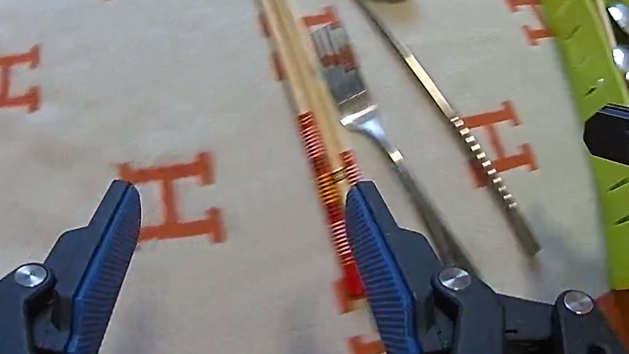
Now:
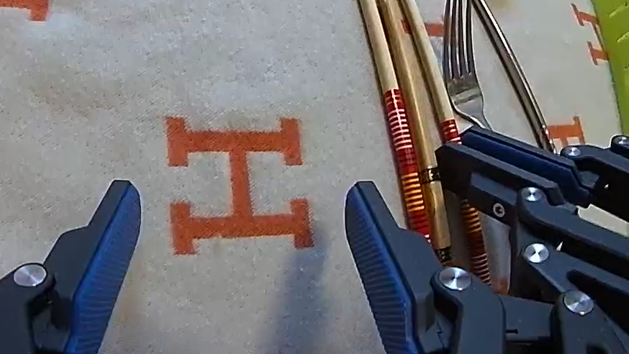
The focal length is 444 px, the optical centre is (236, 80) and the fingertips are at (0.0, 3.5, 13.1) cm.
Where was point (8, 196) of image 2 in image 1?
[23, 226]
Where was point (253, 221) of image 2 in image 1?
[180, 226]
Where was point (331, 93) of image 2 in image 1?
[237, 129]
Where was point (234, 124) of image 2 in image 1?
[164, 161]
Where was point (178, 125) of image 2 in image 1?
[126, 167]
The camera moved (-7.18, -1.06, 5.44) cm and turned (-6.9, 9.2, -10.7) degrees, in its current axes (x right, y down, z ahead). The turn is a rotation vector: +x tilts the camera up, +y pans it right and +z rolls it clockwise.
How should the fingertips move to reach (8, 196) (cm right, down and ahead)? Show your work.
Match in image 1: (23, 226)
Lens distortion: too large to triangulate
Depth ≈ 12.2 cm
Right of the camera ≈ -7.1 cm
Down from the camera ≈ 3.6 cm
From the fingertips = (right, down, depth) − fingertips = (-7.1, 3.6, 12.2) − (0.0, 3.5, 13.1) = (-7.1, 0.1, -0.9) cm
Between the fingers? no
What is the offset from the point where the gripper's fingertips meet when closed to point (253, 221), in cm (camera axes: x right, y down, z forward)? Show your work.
Match in image 1: (180, 226)
Lens distortion: small
Corrected for the turn = (180, 226) rotated by (6.9, -9.2, 10.7) degrees = (87, 154)
Shift in x = 87 − 253 = -166 px
Pixels from centre = 87 − 236 = -149 px
Depth = (focal length × move right − pixels from centre × move ahead) / shift = (444 × (-7.18) − (-149) × 5.44) / (-166) = (-3187.92 − (-810.56)) / (-166) = -2377.36 / (-166) = 14.3 cm
Right of the camera ≈ 0.6 cm
Down from the camera ≈ 4.7 cm
From the fingertips = (right, down, depth) − fingertips = (0.6, 4.7, 14.3) − (0.0, 3.5, 13.1) = (0.6, 1.2, 1.2) cm
Between the fingers? maybe
